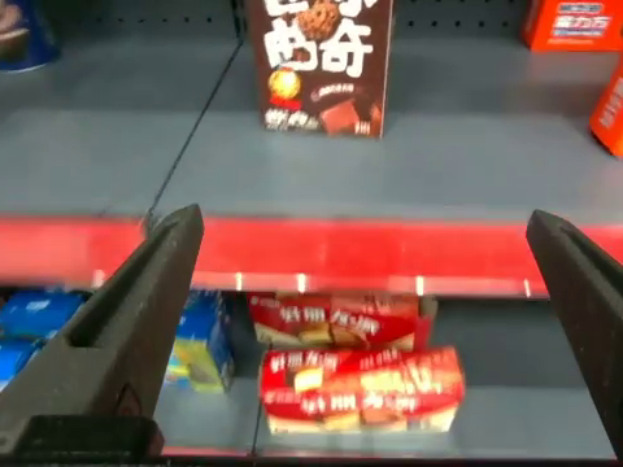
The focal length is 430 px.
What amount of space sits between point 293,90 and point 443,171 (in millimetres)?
125

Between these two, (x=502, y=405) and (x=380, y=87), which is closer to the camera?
(x=380, y=87)

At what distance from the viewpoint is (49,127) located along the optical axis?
0.360 metres

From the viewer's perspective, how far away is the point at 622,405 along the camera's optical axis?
7.8 cm

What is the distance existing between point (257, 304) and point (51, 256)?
299mm

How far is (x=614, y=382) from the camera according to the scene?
80 mm

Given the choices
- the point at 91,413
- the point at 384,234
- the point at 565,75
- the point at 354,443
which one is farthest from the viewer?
the point at 354,443

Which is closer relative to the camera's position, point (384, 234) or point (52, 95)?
point (384, 234)

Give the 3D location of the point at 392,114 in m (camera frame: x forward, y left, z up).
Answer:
(0.340, -0.067, 0.096)

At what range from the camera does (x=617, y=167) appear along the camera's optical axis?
27.6cm

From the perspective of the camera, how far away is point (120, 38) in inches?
18.85

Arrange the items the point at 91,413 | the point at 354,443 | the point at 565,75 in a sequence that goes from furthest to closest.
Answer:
the point at 354,443
the point at 565,75
the point at 91,413

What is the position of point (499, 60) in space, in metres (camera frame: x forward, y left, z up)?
(0.397, -0.182, 0.168)

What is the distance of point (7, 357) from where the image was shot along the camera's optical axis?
0.498 meters

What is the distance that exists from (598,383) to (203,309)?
1.591 feet

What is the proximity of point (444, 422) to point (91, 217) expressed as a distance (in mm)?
443

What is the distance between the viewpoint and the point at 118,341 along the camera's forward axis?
0.254 feet

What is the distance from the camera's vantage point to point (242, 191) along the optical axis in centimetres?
28.4

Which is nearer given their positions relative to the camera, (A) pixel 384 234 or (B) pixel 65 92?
(A) pixel 384 234

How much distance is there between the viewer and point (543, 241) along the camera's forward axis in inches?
4.39

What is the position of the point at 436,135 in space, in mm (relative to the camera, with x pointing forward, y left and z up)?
(315, -96, 74)

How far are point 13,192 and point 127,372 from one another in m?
0.282

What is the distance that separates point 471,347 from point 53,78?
0.593 meters
